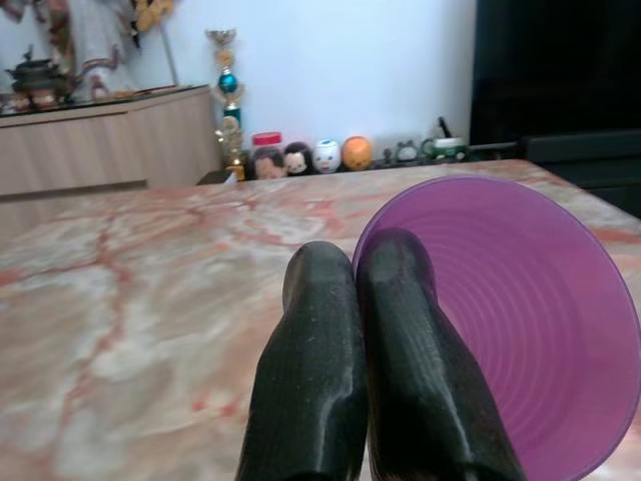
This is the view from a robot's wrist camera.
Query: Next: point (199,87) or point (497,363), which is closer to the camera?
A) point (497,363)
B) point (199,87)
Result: A
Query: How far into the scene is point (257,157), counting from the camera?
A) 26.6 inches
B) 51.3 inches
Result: B
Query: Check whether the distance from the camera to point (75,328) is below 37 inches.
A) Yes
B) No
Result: A
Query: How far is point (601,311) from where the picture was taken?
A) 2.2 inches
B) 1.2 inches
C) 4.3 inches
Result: C
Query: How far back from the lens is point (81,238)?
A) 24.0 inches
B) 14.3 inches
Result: A
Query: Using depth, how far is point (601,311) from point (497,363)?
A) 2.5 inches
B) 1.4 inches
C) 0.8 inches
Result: B
